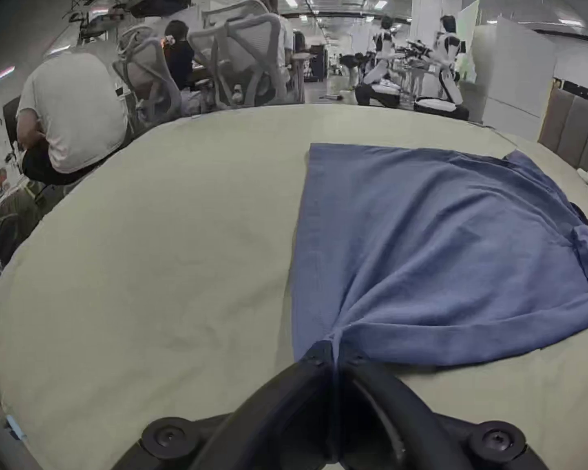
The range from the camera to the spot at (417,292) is 17cm.
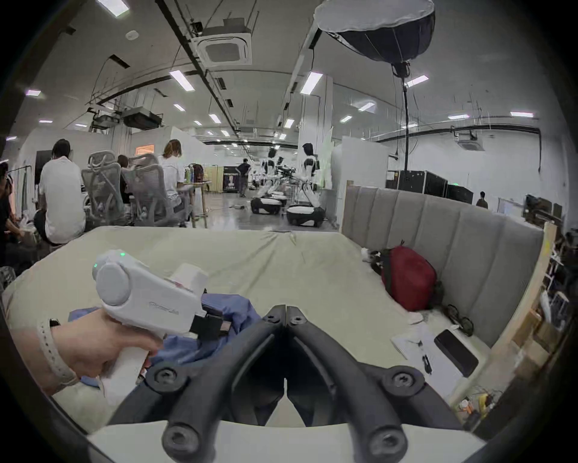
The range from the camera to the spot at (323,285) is 57cm.
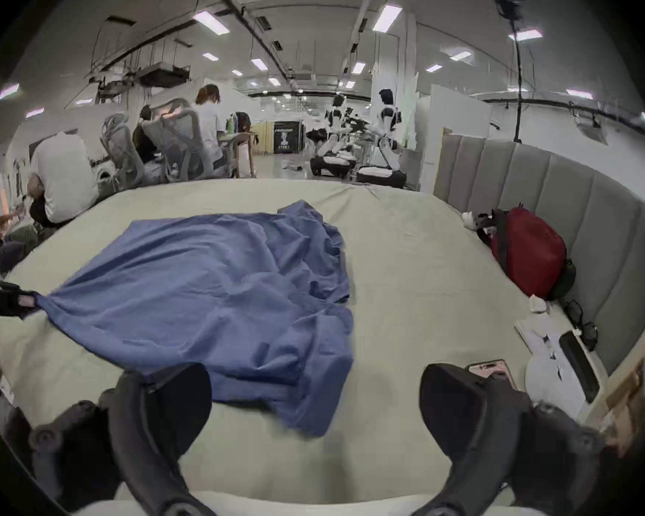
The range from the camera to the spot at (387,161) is 272cm.
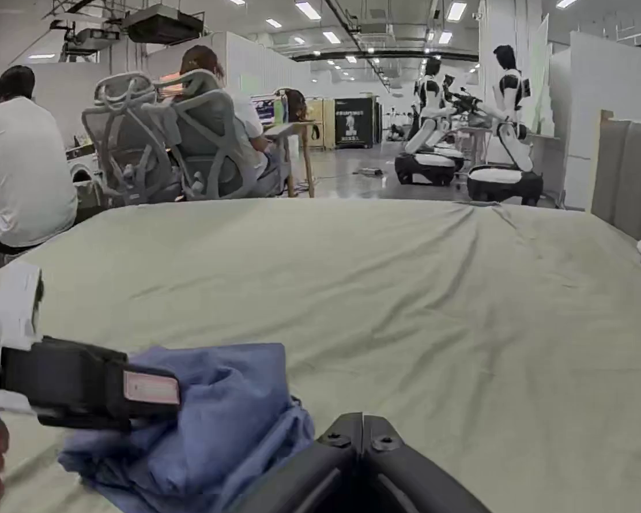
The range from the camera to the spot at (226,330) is 43cm.
